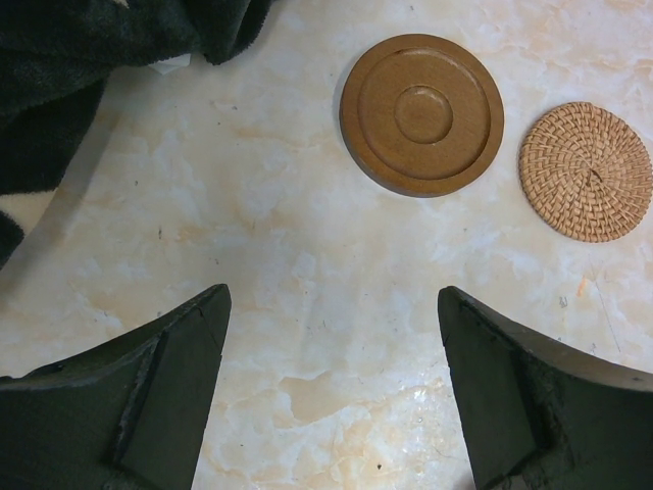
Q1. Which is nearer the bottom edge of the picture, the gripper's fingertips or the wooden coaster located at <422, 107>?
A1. The gripper's fingertips

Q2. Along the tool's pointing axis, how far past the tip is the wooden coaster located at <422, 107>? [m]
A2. 0.158 m

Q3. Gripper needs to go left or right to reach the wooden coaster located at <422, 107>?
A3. Right

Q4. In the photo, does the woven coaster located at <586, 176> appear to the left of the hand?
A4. No

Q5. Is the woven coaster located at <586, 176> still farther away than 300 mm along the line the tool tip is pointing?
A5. No

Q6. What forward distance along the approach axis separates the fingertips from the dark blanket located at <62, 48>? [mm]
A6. 66 mm

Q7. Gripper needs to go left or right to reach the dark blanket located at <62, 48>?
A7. Left

